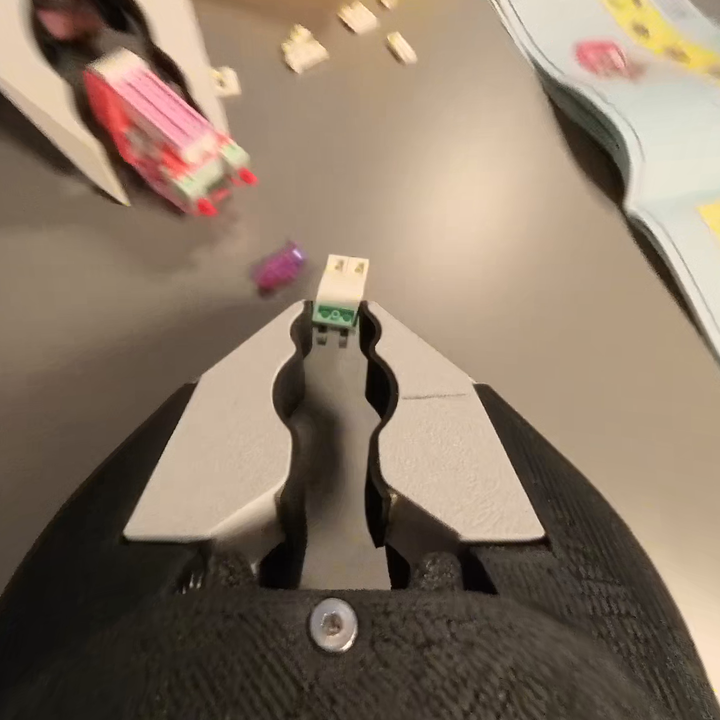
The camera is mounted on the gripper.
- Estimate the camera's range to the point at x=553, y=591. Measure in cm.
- 6 cm.
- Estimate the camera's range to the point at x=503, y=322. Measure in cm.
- 18 cm.
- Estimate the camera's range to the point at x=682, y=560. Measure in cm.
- 16 cm.
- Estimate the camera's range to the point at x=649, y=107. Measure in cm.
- 21 cm.
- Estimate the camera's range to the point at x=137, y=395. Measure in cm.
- 16 cm.
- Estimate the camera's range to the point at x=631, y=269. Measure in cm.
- 20 cm.
